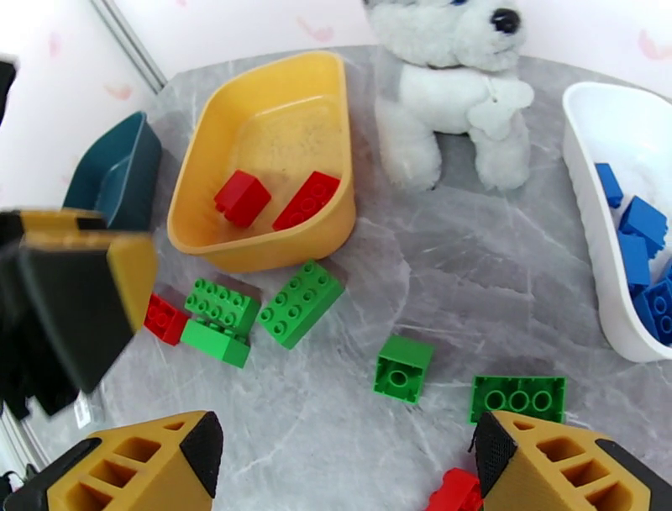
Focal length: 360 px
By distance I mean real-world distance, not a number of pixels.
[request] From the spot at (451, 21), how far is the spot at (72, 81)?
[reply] 668 mm.
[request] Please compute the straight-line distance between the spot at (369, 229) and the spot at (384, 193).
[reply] 38 mm.
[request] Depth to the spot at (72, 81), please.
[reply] 436 mm.
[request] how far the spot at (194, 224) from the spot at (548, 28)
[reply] 461 mm.
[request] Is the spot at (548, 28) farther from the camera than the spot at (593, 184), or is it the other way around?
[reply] The spot at (548, 28).
